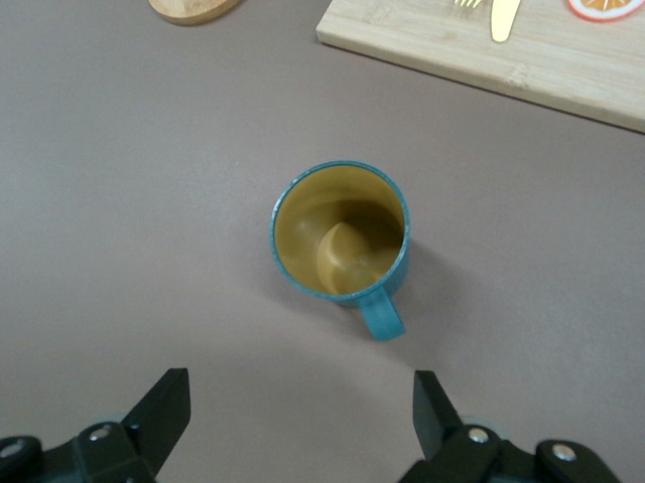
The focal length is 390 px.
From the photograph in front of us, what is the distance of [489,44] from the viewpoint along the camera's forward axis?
0.320 m

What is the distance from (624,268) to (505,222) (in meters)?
0.083

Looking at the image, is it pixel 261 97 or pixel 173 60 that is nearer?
pixel 261 97

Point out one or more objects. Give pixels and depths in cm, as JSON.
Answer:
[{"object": "cup", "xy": [343, 247], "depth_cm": 31.9}]

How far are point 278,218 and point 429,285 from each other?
5.11 inches

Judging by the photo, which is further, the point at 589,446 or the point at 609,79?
the point at 609,79

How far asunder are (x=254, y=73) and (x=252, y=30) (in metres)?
0.055

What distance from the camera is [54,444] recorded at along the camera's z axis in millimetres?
336

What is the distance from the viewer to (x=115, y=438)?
103mm

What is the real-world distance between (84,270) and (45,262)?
5.0 cm

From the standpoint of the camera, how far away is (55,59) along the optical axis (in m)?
0.467

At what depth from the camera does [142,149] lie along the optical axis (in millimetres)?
398

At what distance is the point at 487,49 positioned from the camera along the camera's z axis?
31.9 cm

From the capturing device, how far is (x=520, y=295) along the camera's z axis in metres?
0.280

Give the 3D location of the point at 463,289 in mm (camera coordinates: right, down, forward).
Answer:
(102, 32, 291)

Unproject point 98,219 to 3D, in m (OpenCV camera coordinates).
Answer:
(-0.228, -0.026, 0.388)

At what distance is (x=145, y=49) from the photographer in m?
0.436

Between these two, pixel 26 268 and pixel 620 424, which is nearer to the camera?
pixel 620 424
